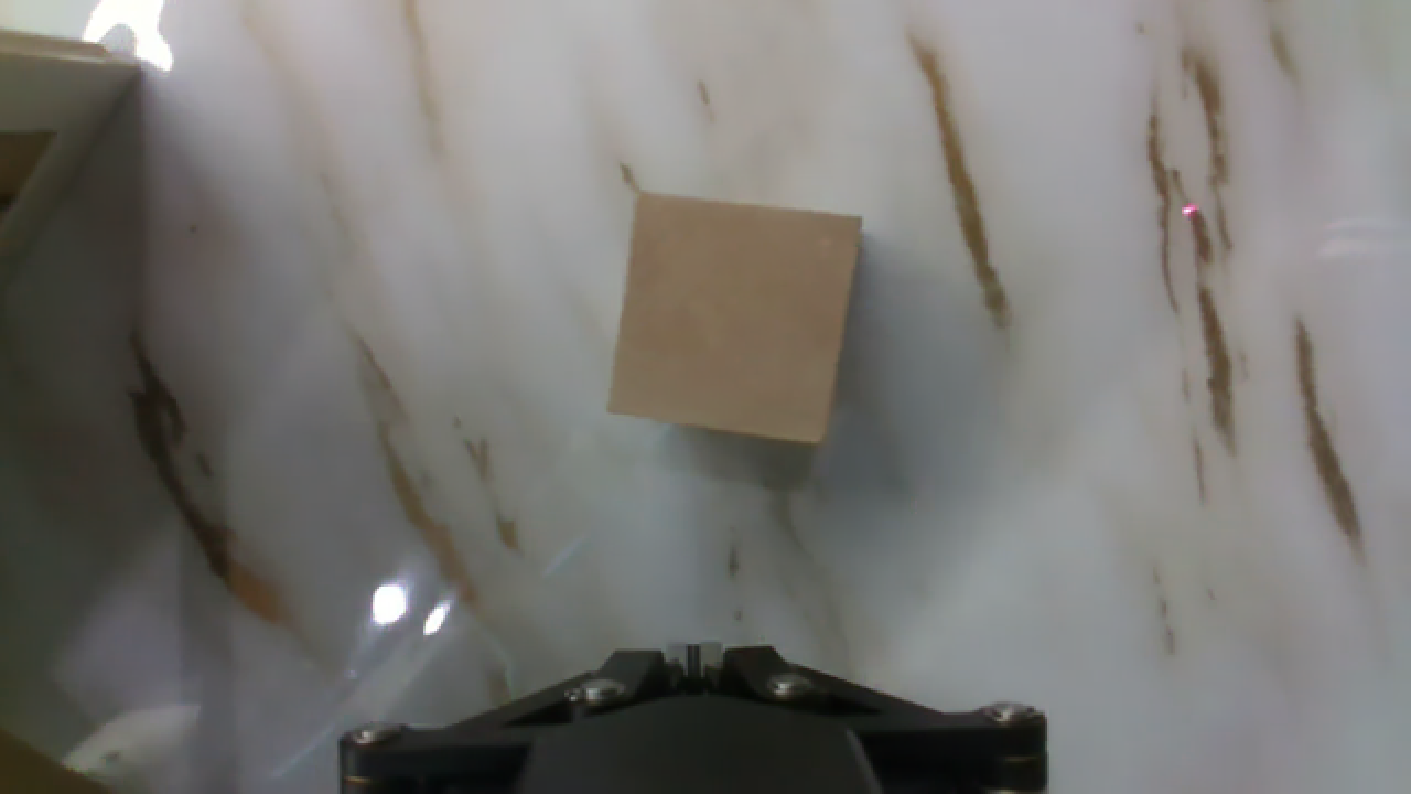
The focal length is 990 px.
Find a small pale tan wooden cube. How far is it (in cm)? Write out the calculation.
Pixel: (737, 267)
Endpoints: (719, 428), (751, 205)
Span in pixels = √((751 - 719)² + (428 - 205)²) = 225 px
Physical span ≈ 5.6 cm
Depth = focal length · physical span / span in pixels = 990 · 5.6 / 225 = 24.6 cm
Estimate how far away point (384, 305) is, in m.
0.33
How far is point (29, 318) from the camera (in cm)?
34.5
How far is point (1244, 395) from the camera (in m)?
0.30
